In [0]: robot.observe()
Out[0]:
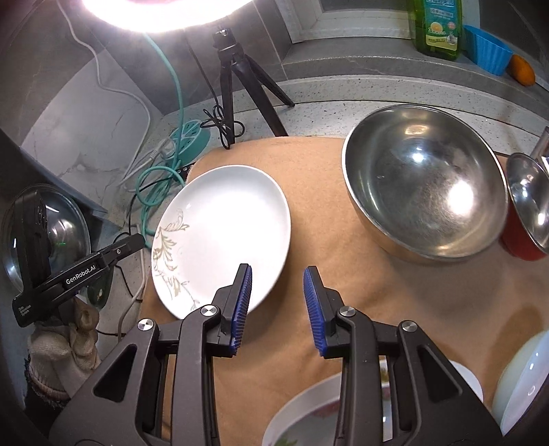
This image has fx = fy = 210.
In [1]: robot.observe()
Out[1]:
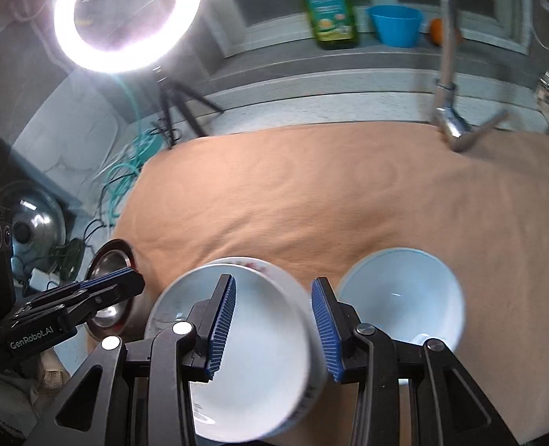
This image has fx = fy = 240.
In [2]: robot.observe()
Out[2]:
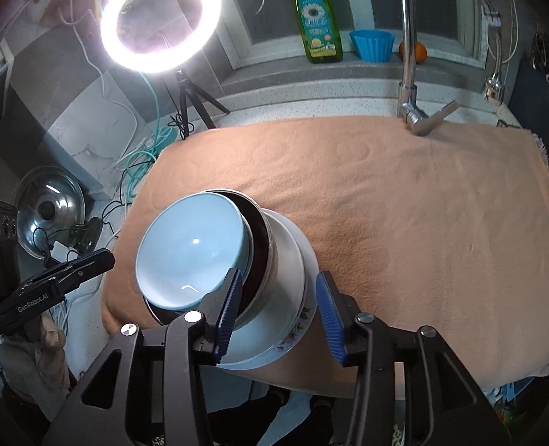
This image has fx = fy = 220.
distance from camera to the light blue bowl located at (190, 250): 18.1 cm.
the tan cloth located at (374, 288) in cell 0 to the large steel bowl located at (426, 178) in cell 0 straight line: 10.7 cm.
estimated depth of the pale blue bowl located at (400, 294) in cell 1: 17.5 cm.
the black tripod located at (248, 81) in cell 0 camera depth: 22.0 cm.
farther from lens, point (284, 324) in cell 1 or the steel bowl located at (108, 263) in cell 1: The steel bowl located at (108, 263) in cell 1.
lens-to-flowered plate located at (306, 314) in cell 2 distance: 20.7 cm.
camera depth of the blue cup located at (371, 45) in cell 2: 32.7 cm.
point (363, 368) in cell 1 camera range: 6.5 cm.
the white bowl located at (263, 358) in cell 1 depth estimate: 20.4 cm.
